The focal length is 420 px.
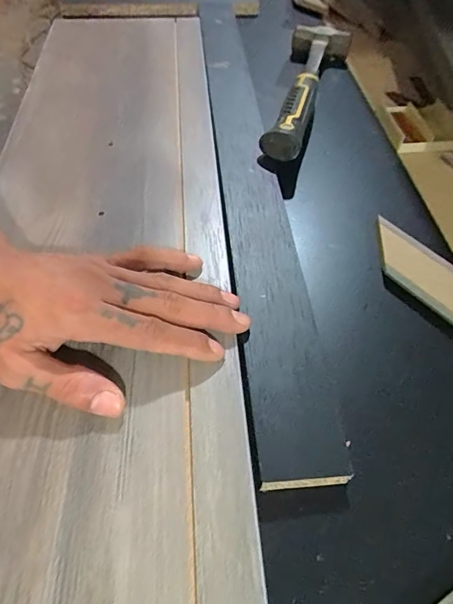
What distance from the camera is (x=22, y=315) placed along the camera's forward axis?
224 millimetres

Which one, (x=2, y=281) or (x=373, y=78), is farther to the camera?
(x=373, y=78)

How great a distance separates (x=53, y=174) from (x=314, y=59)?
1.180 ft

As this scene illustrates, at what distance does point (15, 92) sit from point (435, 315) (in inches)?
94.39

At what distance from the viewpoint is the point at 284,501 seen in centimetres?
22.8

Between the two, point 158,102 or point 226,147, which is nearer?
point 226,147

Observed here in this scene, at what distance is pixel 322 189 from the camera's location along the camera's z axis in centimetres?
38.3

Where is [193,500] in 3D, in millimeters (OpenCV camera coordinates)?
(-16, 100, 210)

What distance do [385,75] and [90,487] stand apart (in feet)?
1.876

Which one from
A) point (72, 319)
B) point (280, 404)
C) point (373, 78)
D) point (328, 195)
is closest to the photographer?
point (72, 319)

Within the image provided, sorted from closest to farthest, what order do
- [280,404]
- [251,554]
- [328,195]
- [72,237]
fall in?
[251,554] → [280,404] → [72,237] → [328,195]

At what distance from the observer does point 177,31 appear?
21.71 inches

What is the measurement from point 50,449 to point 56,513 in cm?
3.3

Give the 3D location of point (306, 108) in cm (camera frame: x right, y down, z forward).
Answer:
(7.8, -18.9, 40.7)

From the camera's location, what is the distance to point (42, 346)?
23.2cm

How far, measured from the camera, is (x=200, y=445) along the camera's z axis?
227mm

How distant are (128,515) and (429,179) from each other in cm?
40.8

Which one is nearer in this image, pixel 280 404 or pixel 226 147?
pixel 280 404

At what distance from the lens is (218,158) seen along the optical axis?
0.383 m

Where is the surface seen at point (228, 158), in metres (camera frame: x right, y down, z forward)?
(0.002, -0.133, 0.386)

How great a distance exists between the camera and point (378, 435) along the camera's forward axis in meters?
0.245

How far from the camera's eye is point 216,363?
0.256m

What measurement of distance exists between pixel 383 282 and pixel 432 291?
34 mm
